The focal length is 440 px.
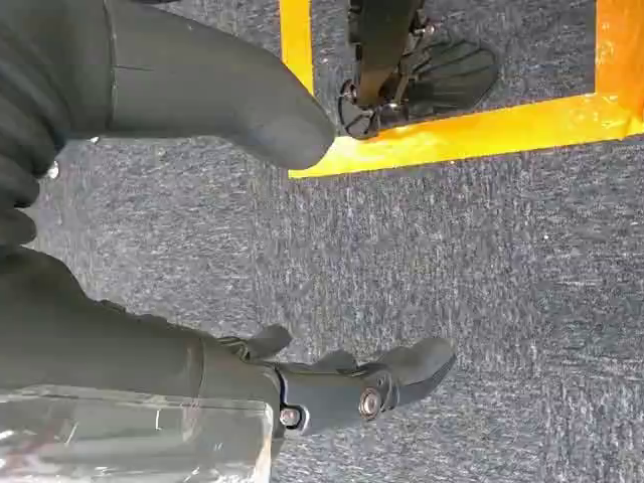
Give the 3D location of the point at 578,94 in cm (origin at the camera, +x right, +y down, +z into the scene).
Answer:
(31.4, -18.1, 52.1)

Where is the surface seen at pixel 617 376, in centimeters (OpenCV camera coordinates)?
(36.1, 16.5, 51.4)

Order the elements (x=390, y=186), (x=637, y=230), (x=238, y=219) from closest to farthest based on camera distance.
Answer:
(x=637, y=230)
(x=390, y=186)
(x=238, y=219)

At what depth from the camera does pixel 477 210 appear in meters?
0.589

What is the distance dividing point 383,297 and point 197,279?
39.8 cm

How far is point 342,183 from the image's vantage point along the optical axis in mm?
696

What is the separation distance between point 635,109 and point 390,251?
352 mm

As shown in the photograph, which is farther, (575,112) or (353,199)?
(353,199)

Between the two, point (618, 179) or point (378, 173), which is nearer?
point (618, 179)

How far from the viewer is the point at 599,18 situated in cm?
50.6

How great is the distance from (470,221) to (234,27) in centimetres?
55.3

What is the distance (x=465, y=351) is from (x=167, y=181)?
663 millimetres

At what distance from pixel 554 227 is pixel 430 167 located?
0.184m

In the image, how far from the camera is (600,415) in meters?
0.525

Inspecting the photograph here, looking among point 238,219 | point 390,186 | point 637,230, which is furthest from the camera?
point 238,219

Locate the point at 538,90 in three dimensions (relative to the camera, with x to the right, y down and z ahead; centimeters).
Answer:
(27.6, -19.3, 54.3)

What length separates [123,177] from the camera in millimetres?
980

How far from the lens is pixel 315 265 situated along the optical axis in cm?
72.7

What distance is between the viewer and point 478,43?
0.574 m

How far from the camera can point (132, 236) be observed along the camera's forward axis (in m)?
0.971

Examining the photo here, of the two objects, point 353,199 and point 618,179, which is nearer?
point 618,179

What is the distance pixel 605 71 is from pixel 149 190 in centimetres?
83.2

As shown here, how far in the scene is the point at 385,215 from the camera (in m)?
0.660
